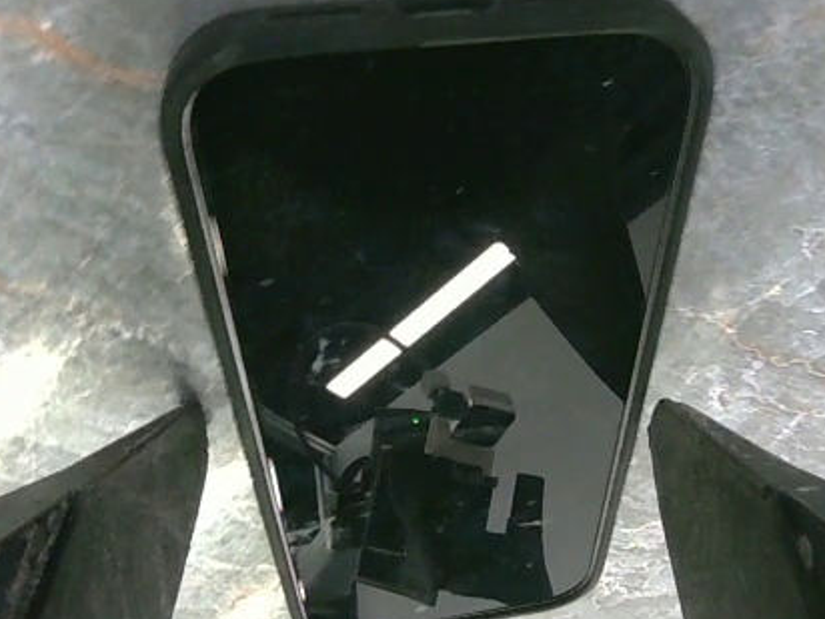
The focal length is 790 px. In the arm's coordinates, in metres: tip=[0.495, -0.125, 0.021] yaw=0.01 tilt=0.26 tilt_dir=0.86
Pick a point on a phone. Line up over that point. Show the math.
Phone: at (431, 189)
Going straight down, the gripper lands at: (427, 425)
Error right in the image ~ 0.002 m
Error up in the image ~ 0.052 m
Image right, in the arm's axes = (cos(yaw), sin(yaw)) = (cos(0.01), sin(0.01)) = (1.000, 0.010)
Image up, in the arm's axes = (-sin(yaw), cos(yaw)) = (-0.010, 1.000)
Move = error right * image right + error up * image up = 0.002 * (1.000, 0.010) + 0.052 * (-0.010, 1.000) = (0.001, 0.052) m
New position = tip + move = (0.495, -0.125) + (0.001, 0.052) = (0.496, -0.073) m
Distance to move = sqrt(0.001**2 + 0.052**2) = 0.052 m
Lined up before the move (within 0.02 m)? 0.052 >= 0.02, so no
